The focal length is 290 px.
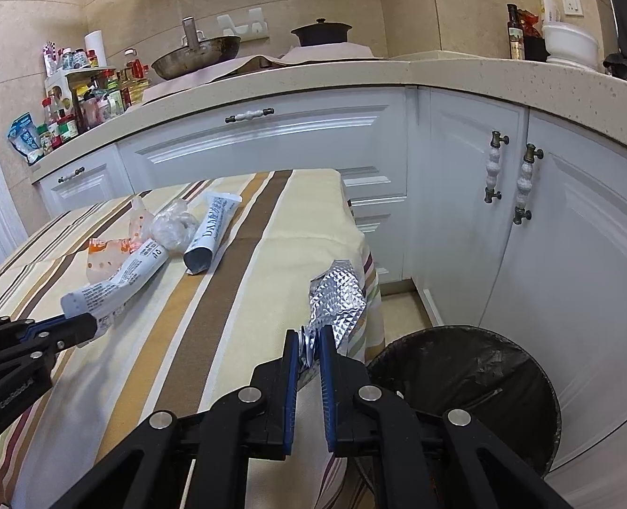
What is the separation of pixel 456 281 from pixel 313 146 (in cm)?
46.8

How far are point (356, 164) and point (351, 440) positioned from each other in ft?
2.38

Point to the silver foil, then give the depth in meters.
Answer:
(334, 296), 0.146 meters

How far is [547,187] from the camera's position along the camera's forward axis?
277mm

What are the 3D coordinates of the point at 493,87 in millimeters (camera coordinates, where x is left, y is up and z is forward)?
(-258, 243, 303)

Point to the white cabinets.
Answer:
(587, 243)

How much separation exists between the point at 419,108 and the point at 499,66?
1.221ft

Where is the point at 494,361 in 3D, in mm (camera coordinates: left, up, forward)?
(-251, -145, 321)

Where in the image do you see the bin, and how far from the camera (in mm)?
(459,374), 349 mm

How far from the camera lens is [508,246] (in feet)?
1.28

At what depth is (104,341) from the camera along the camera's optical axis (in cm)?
17.6

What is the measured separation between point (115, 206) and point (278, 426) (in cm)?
56.0

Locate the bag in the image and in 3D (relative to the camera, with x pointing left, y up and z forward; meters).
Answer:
(112, 252), at (0.183, 0.004, 0.217)

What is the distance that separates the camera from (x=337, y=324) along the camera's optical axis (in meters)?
0.13

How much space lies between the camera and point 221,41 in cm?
67.6

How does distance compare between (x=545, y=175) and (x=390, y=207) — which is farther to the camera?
(x=390, y=207)

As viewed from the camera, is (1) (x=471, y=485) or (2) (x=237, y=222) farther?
(2) (x=237, y=222)

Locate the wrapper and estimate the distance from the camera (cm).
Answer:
[115,287], 17.6 cm

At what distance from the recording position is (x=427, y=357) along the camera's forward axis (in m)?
0.37

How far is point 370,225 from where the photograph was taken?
830mm

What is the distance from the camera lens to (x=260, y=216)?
1.020ft
